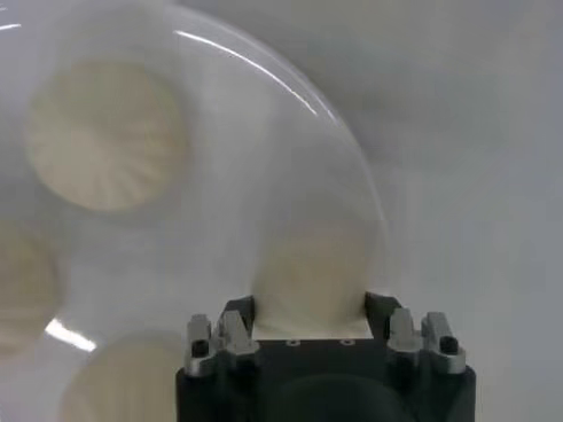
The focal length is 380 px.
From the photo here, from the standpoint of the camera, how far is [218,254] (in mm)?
256

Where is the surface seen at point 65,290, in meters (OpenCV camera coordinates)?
(-0.128, 0.047, 0.227)

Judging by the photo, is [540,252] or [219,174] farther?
[540,252]

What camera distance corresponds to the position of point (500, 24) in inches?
11.31

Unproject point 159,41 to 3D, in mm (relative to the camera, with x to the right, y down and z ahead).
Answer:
(-72, -100, 226)

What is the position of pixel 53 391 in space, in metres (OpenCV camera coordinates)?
(-0.147, 0.117, 0.245)

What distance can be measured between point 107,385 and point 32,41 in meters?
0.208

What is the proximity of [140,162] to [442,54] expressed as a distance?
0.228 m

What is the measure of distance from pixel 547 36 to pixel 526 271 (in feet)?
0.631

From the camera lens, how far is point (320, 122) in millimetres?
232

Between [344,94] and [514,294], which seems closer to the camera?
[344,94]

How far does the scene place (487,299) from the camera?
29.8 cm

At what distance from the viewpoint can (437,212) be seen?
0.282 m

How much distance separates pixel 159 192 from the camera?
248 millimetres

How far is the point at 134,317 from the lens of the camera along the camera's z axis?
25.3cm

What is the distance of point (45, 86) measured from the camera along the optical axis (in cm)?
23.6

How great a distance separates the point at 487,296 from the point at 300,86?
0.223 m

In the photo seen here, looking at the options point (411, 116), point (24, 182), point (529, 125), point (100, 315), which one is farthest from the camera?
point (529, 125)

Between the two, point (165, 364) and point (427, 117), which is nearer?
point (165, 364)

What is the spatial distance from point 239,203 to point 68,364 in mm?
153

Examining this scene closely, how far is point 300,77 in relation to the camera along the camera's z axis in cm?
22.7

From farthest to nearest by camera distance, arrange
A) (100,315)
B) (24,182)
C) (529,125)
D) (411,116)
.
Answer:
(529,125) > (411,116) > (100,315) > (24,182)

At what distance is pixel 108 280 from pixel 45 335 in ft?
0.188
